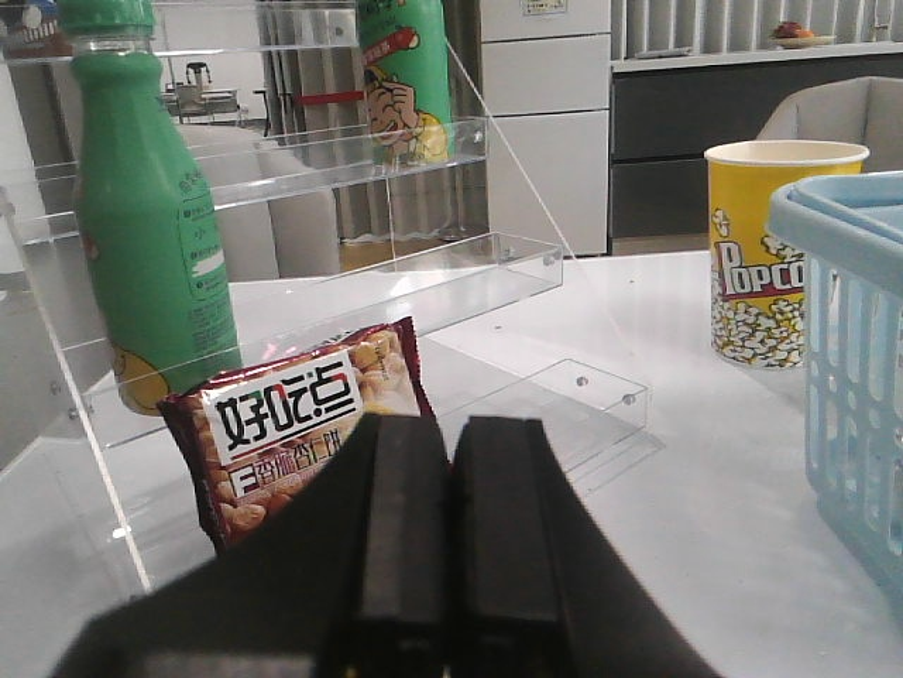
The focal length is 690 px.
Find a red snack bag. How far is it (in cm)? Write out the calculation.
Pixel: (256, 431)
Edges: (191, 473), (422, 390)
Apparent size = √((422 − 191)² + (473 − 390)²) = 245 px
Real size ≈ 13.1 cm
Distance from the camera = focal length × real size / apparent size = 690 × 13.1 / 245 = 36.9 cm
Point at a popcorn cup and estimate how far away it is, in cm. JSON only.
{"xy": [756, 271], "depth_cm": 56.1}
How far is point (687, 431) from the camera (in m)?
0.51
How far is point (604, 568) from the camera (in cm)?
7.9
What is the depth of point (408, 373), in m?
0.40
